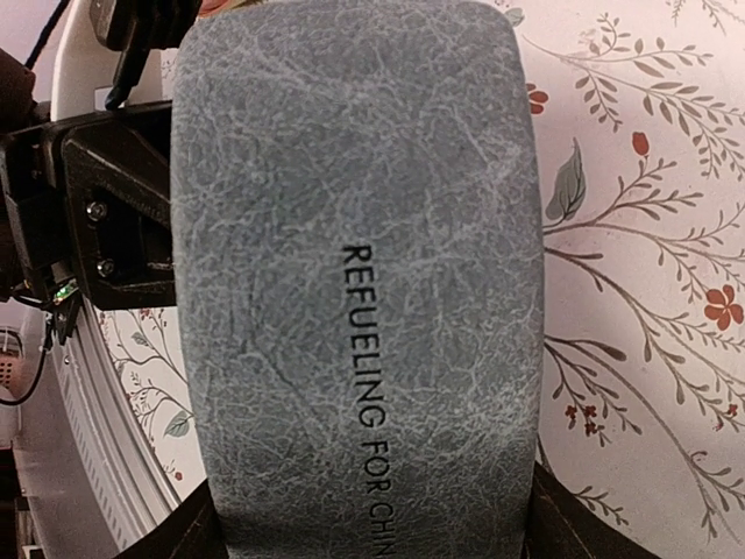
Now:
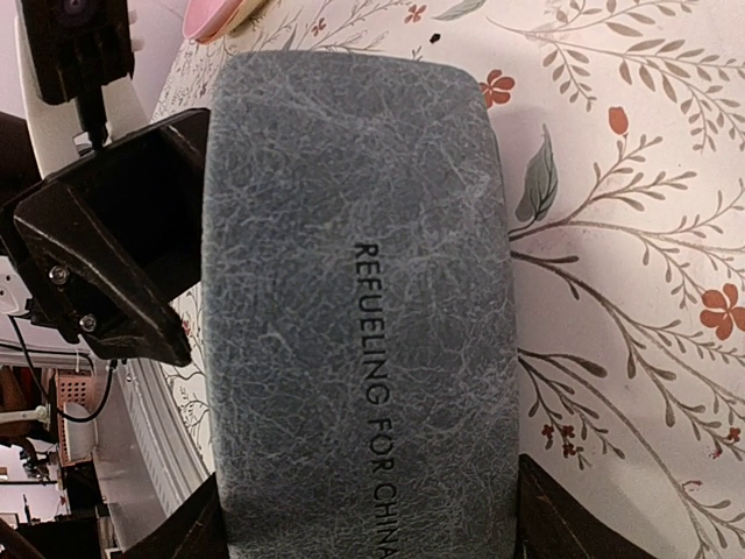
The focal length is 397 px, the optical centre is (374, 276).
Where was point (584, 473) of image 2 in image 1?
[605, 450]
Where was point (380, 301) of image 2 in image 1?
moved
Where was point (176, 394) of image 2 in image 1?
[125, 379]
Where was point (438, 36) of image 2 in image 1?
hidden
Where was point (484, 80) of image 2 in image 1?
hidden
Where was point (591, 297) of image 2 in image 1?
[614, 290]
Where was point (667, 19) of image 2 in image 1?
[685, 67]
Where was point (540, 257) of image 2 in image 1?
[568, 253]
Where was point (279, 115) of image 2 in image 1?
moved
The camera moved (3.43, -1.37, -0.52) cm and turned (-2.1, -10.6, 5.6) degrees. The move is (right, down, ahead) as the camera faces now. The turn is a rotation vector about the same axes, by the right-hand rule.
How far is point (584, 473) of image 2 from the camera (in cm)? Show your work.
Match in image 1: (605, 450)
Lens distortion: too large to triangulate
Estimated depth ~ 9.2 cm
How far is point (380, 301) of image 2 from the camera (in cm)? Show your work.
Match in image 1: it moved, so can't triangulate
Estimated depth ~ 7.5 cm
